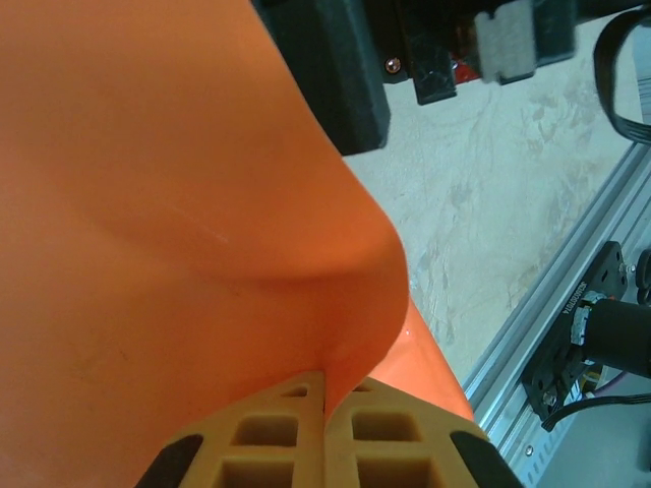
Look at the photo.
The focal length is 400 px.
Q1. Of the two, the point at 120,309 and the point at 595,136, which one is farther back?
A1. the point at 595,136

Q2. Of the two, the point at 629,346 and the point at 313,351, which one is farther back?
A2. the point at 629,346

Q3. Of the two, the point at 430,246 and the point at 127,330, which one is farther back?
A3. the point at 430,246

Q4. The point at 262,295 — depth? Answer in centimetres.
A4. 9.5 cm

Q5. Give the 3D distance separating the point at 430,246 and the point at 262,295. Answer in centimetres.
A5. 18.7 cm

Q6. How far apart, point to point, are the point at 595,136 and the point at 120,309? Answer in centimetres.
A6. 44.5 cm

